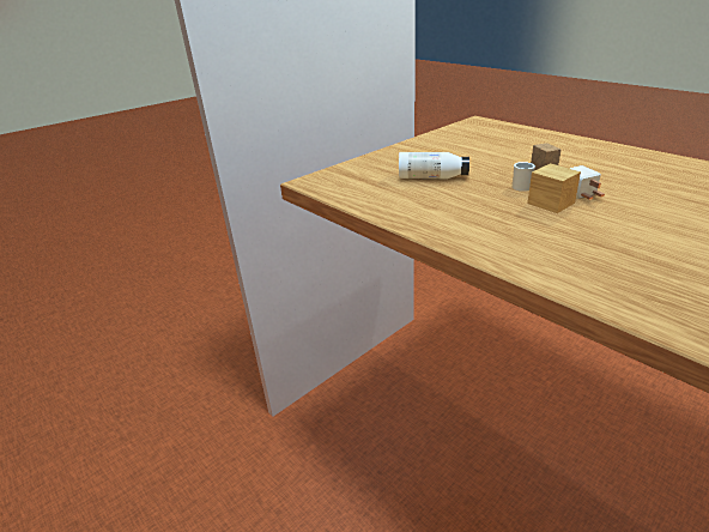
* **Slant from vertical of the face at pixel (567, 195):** 0 deg
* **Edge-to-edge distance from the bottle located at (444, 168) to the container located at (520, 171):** 2.7 in
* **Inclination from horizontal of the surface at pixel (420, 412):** 0 deg
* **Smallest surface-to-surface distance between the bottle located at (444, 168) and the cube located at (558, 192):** 4.6 in
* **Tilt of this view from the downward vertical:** 59 deg
